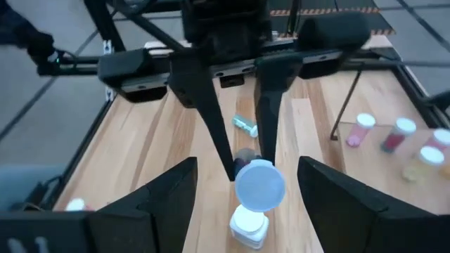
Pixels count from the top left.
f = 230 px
- Interpolating halfway from the pink bottle at pixel (364,124) toward the small teal bottle at pixel (241,122), is the new point to the right or left of where you started?
[A] left [B] right
- A
- If a cloth is pulled across the picture starting from the right edge, which gets covered first: the pink bottle at pixel (364,124) or the small teal bottle at pixel (241,122)?
[A] the small teal bottle [B] the pink bottle
- B
